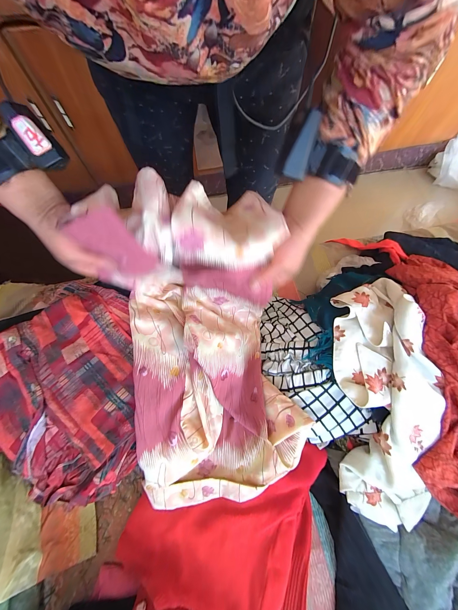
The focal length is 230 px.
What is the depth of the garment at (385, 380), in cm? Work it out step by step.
Endpoints: (384, 278), (397, 531)
Physical span ≈ 40.0 cm
Span in pixels = √((397 − 384)² + (531 − 278)²) = 253 px
Distance from the camera = focal length × physical span ÷ span in pixels = 230 × 40.0 ÷ 253 = 36.4 cm
